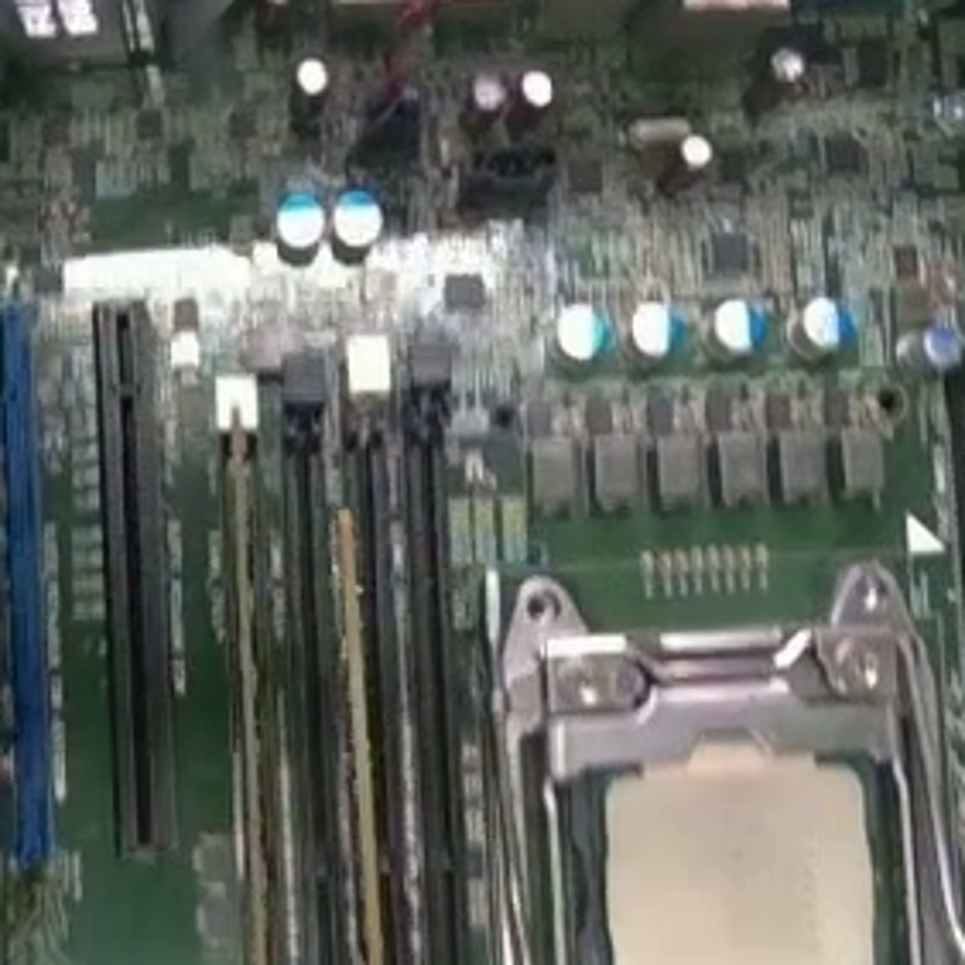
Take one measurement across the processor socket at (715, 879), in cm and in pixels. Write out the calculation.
True span ~ 7.2 cm
Edge pixels: (523, 887), (957, 869)
Span in pixels = sqrt((957 - 523)**2 + (887 - 869)**2) = 434 px
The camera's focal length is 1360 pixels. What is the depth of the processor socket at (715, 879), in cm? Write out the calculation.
Depth = focal length * true span / span in pixels = 1360 * 7.2 / 434 = 22.6 cm
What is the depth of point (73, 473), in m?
0.23
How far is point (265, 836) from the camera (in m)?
0.22
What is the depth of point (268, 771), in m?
0.22
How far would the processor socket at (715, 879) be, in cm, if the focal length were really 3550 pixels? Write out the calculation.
Depth = focal length * true span / span in pixels = 3550 * 7.2 / 434 = 58.9 cm
